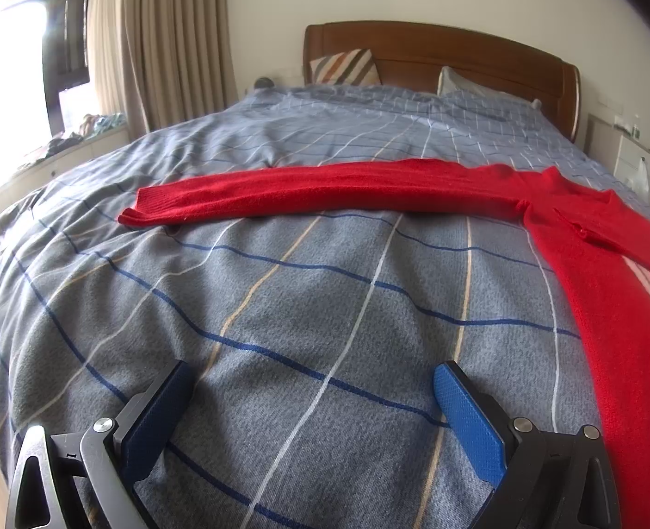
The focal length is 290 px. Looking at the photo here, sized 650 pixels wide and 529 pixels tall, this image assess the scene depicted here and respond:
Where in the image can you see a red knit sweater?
(603,271)

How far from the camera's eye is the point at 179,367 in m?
0.081

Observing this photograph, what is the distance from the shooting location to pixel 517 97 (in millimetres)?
1116

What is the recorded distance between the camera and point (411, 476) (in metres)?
0.060

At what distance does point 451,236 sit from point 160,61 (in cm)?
202.6

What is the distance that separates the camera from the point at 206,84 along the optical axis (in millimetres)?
1693

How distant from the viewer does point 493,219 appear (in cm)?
18.3

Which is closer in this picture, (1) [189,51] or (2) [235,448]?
(2) [235,448]

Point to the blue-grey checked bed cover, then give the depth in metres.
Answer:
(316, 299), 0.117 metres

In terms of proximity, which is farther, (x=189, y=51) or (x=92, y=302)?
(x=189, y=51)

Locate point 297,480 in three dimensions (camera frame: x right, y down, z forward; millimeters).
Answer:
(-7, 58, 61)

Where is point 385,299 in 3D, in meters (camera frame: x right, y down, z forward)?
(0.025, 0.015, 0.116)

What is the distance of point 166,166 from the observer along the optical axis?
319mm

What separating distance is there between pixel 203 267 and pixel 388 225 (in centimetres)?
10.9

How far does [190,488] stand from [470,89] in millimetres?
1694

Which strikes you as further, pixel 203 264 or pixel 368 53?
pixel 368 53

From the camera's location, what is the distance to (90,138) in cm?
110.6

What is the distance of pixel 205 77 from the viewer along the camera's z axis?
65.17 inches

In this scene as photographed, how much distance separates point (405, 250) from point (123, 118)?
1980 mm

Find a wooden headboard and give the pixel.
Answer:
(455, 53)
